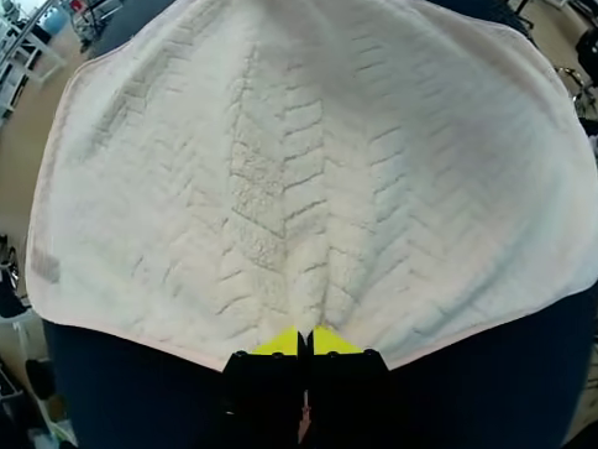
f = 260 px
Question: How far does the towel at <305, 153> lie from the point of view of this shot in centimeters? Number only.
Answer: 16.8

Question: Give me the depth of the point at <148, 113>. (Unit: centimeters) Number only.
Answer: 20.6

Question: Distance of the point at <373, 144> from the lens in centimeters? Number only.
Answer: 16.5

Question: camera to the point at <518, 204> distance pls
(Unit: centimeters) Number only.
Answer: 16.1

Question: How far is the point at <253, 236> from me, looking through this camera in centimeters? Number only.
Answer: 16.2

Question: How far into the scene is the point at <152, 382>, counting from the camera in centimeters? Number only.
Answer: 17.5

